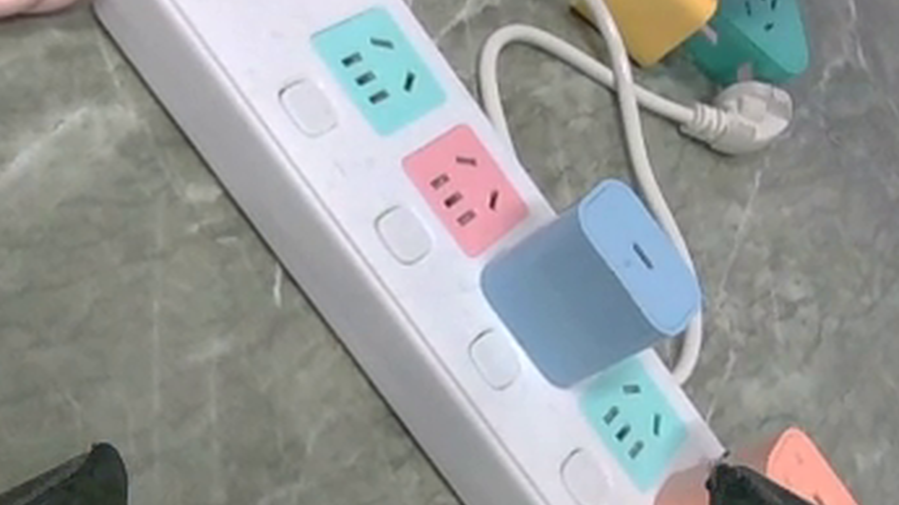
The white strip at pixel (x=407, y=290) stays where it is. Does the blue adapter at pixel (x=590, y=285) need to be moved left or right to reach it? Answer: left
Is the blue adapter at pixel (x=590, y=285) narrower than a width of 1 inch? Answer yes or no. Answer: no
